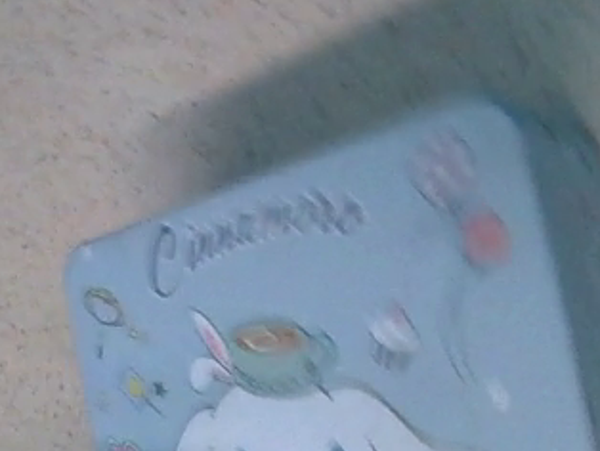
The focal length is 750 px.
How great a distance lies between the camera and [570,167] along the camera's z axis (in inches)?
8.07

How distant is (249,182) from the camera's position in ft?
0.723

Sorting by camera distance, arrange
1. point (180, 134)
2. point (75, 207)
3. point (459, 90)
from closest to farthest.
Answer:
1. point (459, 90)
2. point (180, 134)
3. point (75, 207)

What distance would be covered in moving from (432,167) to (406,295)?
1.26 inches

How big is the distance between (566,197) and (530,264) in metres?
0.029

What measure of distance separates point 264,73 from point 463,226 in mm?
150

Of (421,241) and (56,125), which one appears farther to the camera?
(56,125)

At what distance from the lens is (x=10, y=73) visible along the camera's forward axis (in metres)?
0.410

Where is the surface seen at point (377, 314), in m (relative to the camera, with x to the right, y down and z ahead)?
(0.020, 0.023, 0.197)

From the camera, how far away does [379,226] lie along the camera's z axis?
196 millimetres

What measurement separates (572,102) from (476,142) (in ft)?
0.252

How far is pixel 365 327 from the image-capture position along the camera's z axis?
199 mm

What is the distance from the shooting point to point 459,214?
184mm

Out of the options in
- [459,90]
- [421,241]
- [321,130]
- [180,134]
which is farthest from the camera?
[180,134]

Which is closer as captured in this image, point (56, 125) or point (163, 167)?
point (163, 167)

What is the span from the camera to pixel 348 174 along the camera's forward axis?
0.201 meters

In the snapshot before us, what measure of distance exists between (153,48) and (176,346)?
0.532 feet

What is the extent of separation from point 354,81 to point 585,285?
0.128m

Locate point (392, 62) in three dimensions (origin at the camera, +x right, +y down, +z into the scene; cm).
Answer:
(3.2, -5.7, 27.7)

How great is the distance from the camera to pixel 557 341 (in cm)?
17.2

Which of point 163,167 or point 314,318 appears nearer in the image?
point 314,318

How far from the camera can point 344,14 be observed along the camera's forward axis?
0.946 feet

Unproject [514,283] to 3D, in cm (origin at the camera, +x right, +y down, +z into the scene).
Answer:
(4.8, 1.4, 17.7)
